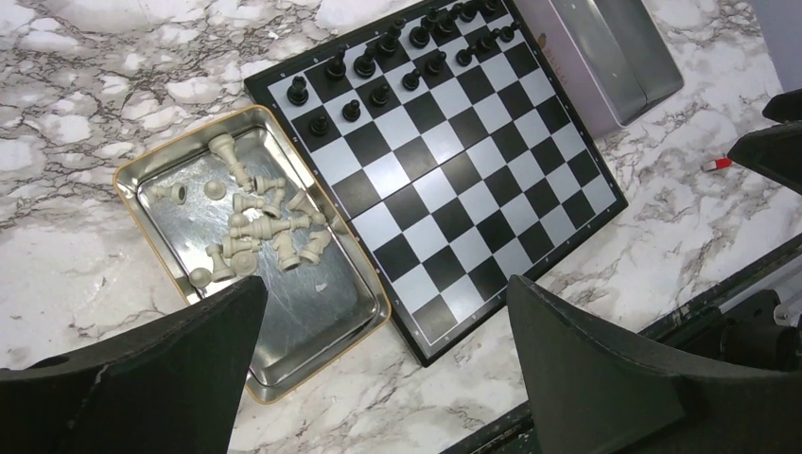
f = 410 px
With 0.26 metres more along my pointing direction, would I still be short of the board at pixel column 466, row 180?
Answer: No
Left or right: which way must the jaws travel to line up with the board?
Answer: right
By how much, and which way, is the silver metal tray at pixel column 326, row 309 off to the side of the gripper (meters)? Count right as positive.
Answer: -0.057
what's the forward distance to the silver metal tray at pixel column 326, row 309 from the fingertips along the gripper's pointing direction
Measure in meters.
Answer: 0.089
